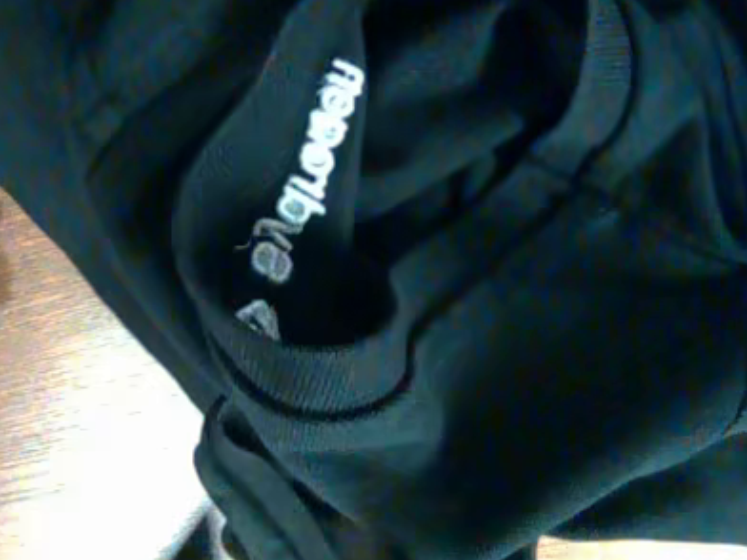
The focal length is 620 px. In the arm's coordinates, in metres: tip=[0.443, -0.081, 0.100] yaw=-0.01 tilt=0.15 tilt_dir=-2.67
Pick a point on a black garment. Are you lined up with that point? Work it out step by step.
Black garment: pixel (584, 313)
Going straight down, the gripper lands at: (307, 428)
Gap right in the image ≈ 0.060 m
Gap up in the image ≈ 0.005 m
Image right, in the arm's axes = (cos(yaw), sin(yaw)) = (cos(-0.01), sin(-0.01)) = (1.000, -0.010)
Image up, in the arm's axes = (-sin(yaw), cos(yaw)) = (0.010, 1.000)
Move = gap right × image right + gap up × image up = 0.060 × (1.000, -0.010) + 0.005 × (0.010, 1.000) = (0.060, 0.004) m
Target = tip + move = (0.443, -0.081) + (0.060, 0.004) = (0.503, -0.077) m
Length of the move = √(0.060² + 0.004²) = 0.060 m
Lined up (within 0.02 m)? 0.060 ≥ 0.02, so no
